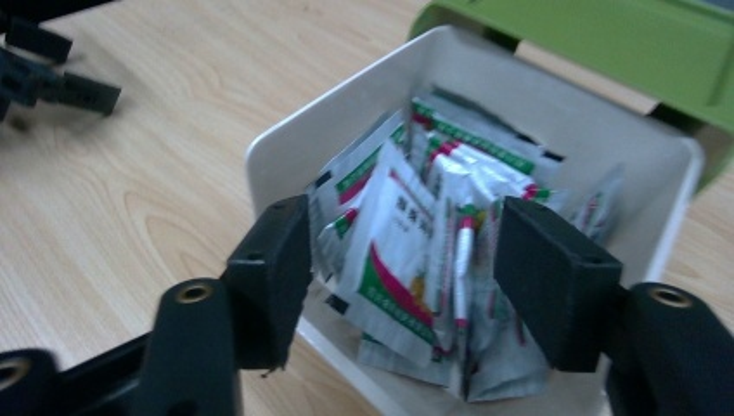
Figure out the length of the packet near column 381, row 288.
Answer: Best guess, 0.083 m.
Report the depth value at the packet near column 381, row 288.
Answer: 0.150 m or so.
